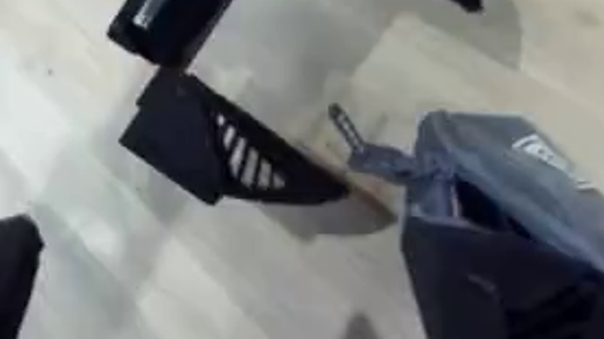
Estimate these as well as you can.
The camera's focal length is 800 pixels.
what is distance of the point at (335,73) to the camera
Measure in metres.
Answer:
Approx. 0.470 metres
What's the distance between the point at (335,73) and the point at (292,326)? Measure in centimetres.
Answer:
Approx. 14.7 centimetres
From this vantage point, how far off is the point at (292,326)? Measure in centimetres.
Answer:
Approx. 44.1 centimetres
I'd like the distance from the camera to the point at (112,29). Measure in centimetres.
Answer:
Approx. 33.1 centimetres
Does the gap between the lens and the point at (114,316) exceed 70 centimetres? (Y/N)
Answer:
N
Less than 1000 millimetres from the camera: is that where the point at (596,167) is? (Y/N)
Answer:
Y
